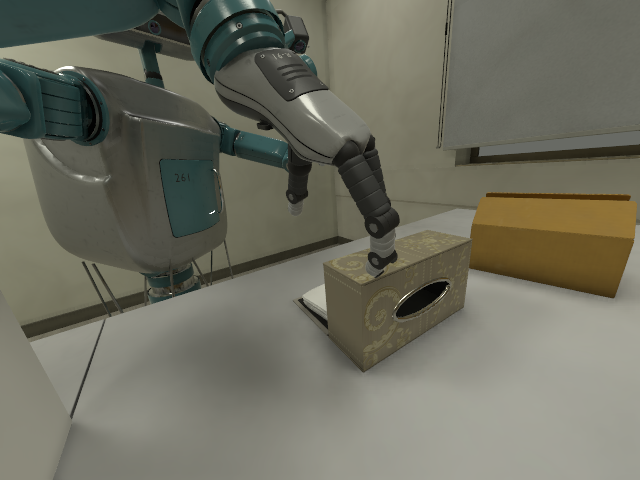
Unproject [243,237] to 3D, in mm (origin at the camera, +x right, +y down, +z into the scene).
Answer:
(-766, -25, 2321)

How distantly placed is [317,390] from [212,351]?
15.3 cm

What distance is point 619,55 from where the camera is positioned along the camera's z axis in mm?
974

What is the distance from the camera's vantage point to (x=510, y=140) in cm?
132.1

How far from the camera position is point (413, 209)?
203.6 centimetres

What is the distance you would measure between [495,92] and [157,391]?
74.64 inches

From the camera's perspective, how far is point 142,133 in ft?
1.540

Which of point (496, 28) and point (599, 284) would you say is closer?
point (599, 284)

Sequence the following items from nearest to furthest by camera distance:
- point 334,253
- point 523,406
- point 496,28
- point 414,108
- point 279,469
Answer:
point 279,469 < point 523,406 < point 334,253 < point 496,28 < point 414,108

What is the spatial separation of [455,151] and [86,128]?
6.253 ft

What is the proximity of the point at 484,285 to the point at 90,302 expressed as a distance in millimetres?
2463

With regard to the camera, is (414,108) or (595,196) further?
(414,108)

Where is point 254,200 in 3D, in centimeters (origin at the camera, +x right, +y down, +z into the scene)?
(-65.2, -39.3, 230.8)

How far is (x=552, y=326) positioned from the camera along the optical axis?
11.89 inches

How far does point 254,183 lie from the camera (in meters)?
2.273

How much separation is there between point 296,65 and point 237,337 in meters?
0.323

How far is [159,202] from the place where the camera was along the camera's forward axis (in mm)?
535

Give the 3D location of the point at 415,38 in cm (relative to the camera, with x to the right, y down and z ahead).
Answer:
(69.9, -147.6, 169.7)

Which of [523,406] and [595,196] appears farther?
[595,196]

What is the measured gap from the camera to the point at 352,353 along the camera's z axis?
0.268 m

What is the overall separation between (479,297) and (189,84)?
7.686 feet

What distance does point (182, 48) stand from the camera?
54.3cm

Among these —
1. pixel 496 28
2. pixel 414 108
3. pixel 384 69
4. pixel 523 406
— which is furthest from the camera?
pixel 384 69
